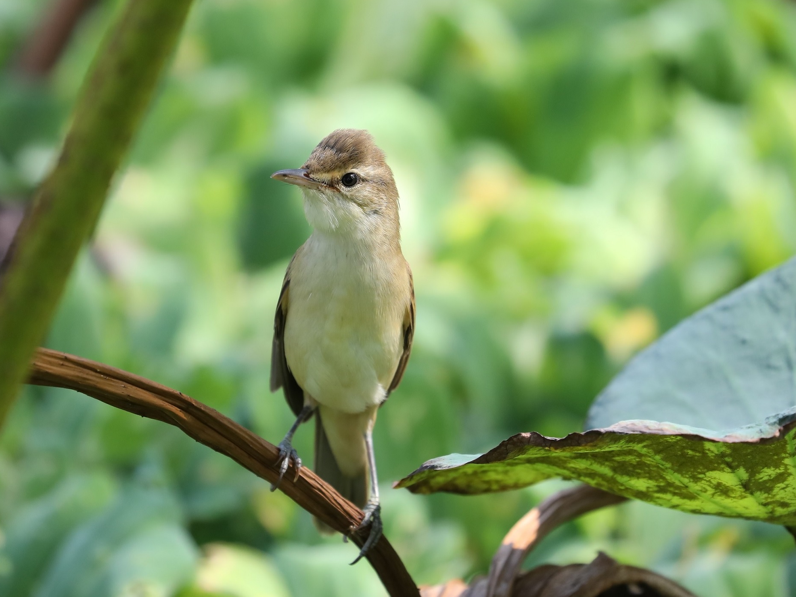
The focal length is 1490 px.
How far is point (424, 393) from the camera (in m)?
0.712
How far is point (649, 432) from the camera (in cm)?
40.8
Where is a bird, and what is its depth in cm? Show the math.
Position in the image: (343, 316)
Endpoints: (347, 132), (354, 561)
Size in the image = √((354 - 347)² + (561 - 132)²) = 429 px
Physical size ≈ 16.0 cm
Distance from the camera = focal length · physical size / size in the image = 1490 · 16.0 / 429 = 55.6 cm
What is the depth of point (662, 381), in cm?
50.3
